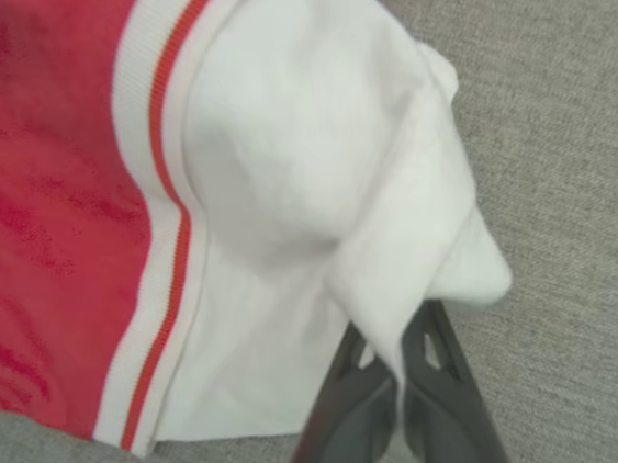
Operator: Between pixel (345,14) and pixel (81,233), how much farther out is the latter, in centimeters? No need to be exact.
Robot: 5
Operator: Estimate how far from the lens pixel (491,354) is. (in centimeters) No need to be exact.
Robot: 14
Operator: checking depth order, pixel (467,4) or pixel (58,51) nearer the camera?
Robot: pixel (58,51)
Operator: Is pixel (133,329) less than 8 cm out from the lens?
Robot: nope
